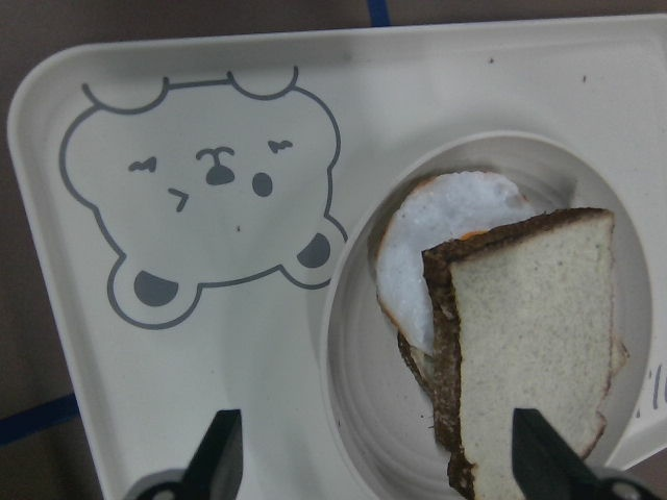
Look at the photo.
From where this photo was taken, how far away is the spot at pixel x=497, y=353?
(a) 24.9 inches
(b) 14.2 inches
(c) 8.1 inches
(c)
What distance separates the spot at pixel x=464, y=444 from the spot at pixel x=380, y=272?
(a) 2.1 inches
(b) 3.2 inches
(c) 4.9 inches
(b)
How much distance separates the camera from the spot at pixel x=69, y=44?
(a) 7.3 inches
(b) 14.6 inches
(a)
